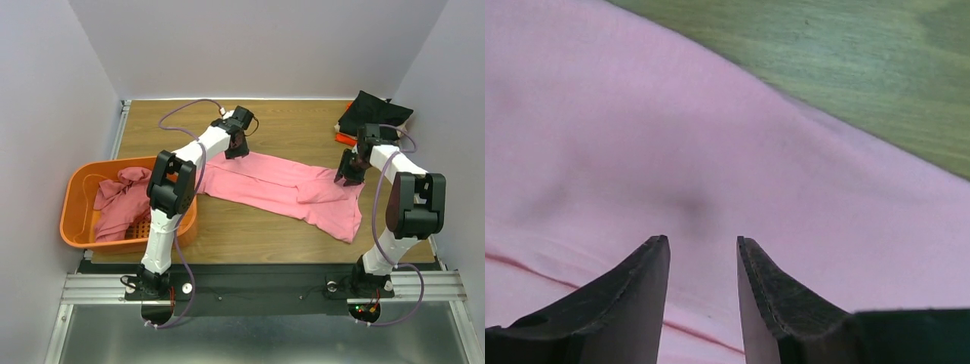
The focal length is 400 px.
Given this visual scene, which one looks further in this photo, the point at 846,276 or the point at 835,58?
the point at 846,276

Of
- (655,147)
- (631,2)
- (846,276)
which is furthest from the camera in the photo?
(846,276)

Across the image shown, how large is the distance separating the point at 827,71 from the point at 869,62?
0.056 feet

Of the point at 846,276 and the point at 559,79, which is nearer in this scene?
the point at 559,79

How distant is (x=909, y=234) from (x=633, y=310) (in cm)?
15.1

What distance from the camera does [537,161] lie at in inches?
6.35

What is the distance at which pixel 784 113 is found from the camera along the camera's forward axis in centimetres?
16.8

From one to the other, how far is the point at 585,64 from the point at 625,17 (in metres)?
0.02

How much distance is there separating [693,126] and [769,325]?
0.11m

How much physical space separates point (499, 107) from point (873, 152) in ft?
0.51

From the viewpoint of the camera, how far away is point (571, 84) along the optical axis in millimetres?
153

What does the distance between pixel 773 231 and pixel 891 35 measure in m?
0.10

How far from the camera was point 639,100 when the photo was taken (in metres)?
0.16

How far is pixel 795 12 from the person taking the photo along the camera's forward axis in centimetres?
15.4

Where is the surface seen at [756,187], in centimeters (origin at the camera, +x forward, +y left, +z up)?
(17.8, -1.3, -0.2)

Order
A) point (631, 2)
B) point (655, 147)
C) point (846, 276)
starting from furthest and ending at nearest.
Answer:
point (846, 276) → point (655, 147) → point (631, 2)

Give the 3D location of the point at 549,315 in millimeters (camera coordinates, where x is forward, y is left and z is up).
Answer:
(76, 35, -26)

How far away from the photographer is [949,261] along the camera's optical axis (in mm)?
205

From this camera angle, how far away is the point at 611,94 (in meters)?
0.16

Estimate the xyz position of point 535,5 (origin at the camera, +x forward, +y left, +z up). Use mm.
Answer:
(143, 68, 63)

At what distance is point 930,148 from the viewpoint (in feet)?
0.59

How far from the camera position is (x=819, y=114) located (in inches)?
6.69
